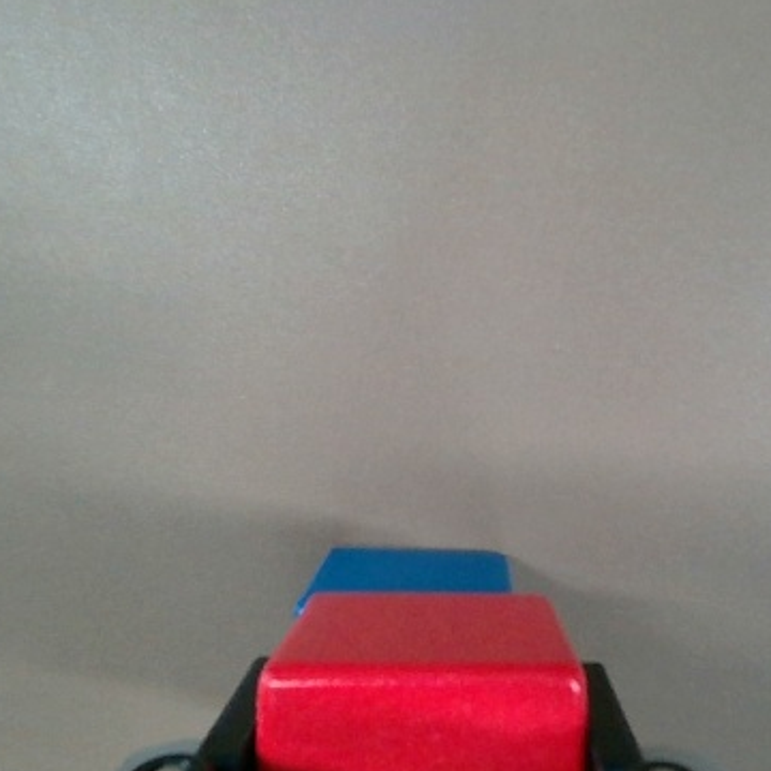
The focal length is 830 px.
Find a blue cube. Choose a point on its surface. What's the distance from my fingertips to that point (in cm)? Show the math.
Where the fingertips would meet: at (437, 707), depth ≈ 16.4 cm
Blue cube: at (401, 570), depth ≈ 21.2 cm
Forward = object depth − fingertip depth = 21.2 − 16.4 = 4.8 cm
Right of the fingertips ≈ -1.2 cm
Down from the fingertips ≈ -1.8 cm
Straight-line distance = √(forward² + right² + down²) = √(4.8² + (-1.2)² + (-1.8)²) = 5.3 cm
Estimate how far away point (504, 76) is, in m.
0.219
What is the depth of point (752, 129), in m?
0.222
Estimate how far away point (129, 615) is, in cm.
22.9
